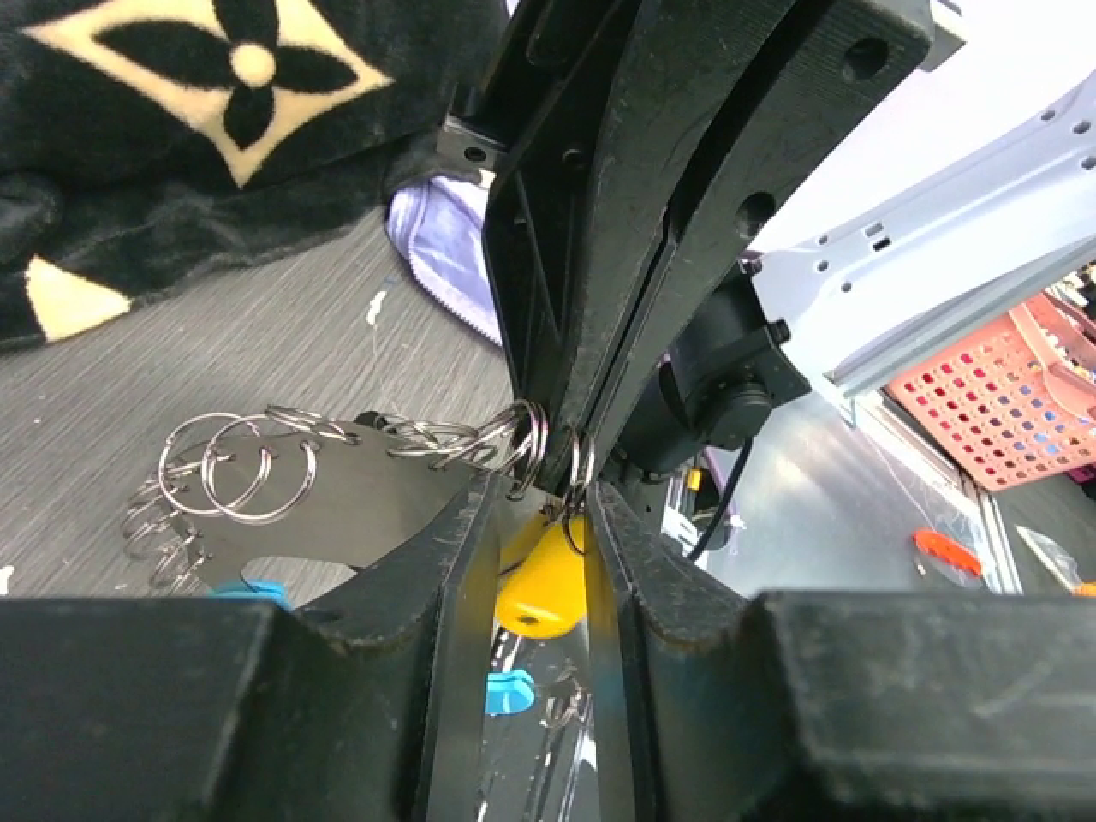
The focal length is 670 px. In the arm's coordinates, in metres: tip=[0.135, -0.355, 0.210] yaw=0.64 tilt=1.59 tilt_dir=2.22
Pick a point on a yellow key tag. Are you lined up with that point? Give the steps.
Yellow key tag: at (542, 600)
Spot straight below the gripper: (285, 712)
Error right in the image ~ 0.015 m
Error up in the image ~ -0.013 m, after correcting for the viewing angle (in raw pixels, the point is above the landing spot)
Image right, in the arm's axes = (cos(yaw), sin(yaw)) = (cos(0.64), sin(0.64)) = (0.802, 0.597)
Image up, in the arm's axes = (-sin(yaw), cos(yaw)) = (-0.597, 0.802)
Move = error right * image right + error up * image up = 0.015 * (0.802, 0.597) + (-0.013) * (-0.597, 0.802) = (0.020, -0.001) m
Target = tip + move = (0.135, -0.355) + (0.020, -0.001) = (0.155, -0.356) m
Distance to move = sqrt(0.020**2 + (-0.001)**2) = 0.02002 m
Lined up (within 0.02 m)? 0.02002 >= 0.02, so no
